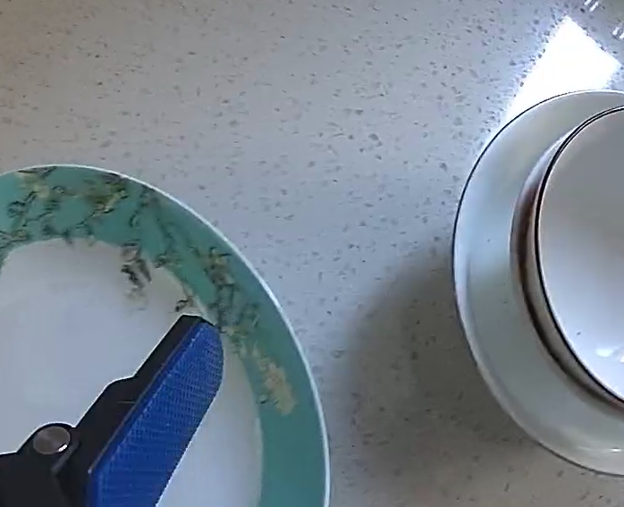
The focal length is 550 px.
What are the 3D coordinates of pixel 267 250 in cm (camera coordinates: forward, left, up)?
(24.4, 2.0, 0.1)

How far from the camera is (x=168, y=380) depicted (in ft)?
0.332

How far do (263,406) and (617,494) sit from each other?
16.6 centimetres

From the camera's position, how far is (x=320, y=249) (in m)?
0.245

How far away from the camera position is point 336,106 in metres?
0.265

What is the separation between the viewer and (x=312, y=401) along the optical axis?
20.2 cm

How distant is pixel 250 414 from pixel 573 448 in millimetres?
125

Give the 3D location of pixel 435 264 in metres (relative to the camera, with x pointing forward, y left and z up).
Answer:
(0.245, -0.055, -0.005)

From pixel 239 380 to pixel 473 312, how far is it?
101 millimetres

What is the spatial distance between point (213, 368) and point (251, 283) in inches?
3.61

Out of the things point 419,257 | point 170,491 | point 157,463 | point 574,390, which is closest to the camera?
point 157,463

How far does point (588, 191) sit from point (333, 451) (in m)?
0.145

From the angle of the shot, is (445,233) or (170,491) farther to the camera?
(445,233)

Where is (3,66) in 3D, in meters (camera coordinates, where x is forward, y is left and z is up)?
(0.268, 0.182, 0.095)

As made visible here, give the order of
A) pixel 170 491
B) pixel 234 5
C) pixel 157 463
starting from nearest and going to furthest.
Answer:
pixel 157 463, pixel 170 491, pixel 234 5

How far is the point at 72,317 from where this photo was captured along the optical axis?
231 millimetres

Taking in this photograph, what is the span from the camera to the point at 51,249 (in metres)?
0.238

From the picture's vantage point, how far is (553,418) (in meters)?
0.170

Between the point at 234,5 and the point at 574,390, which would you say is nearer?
the point at 574,390

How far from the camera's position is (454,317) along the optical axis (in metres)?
0.239

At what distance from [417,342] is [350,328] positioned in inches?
1.16

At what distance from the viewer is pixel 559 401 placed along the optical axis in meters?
0.169

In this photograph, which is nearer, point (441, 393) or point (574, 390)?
point (574, 390)
